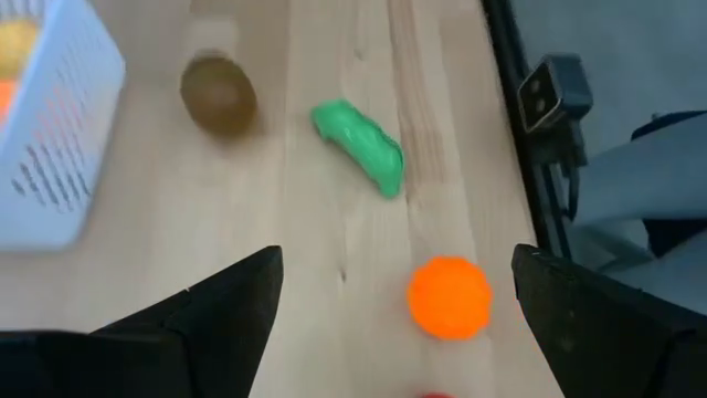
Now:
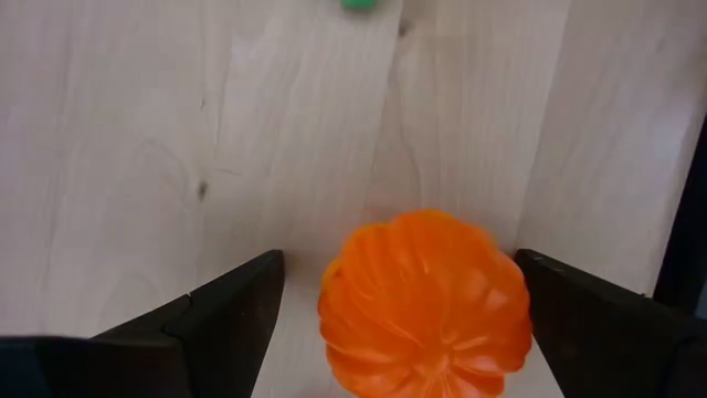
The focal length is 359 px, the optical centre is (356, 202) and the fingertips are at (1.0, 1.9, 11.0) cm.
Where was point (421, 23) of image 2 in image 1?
[413, 196]
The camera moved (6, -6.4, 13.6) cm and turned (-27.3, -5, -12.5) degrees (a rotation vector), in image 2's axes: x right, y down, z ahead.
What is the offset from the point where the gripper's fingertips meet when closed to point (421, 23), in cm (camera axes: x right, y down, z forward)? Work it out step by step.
Match in image 1: (413, 196)
Lens distortion: small
Without the rotation = (413, 196) rotated by (27.3, 5, 12.5) degrees = (476, 28)
Shift in x = 476 - 421 = 55 px
Pixels from centre = 476 - 356 = 120 px
Depth = (focal length * move right - pixels from centre * move ahead) / shift = (359 * 6 - 120 * 13.6) / 55 = (2154 - 1632) / 55 = 522 / 55 = 9.5 cm
Right of the camera = (x - centre x) * depth / focal length = (421 - 356) * 9.5 / 359 = 1.7 cm
Down from the camera = (y - centre y) * depth / focal length = (23 - 202) * 9.5 / 359 = -4.7 cm
From the fingertips = (right, down, depth) - fingertips = (1.7, -4.7, 9.5) - (1.0, 1.9, 11.0) = (0.7, -6.6, -1.5) cm
Would closing now pinch that exact spot? no
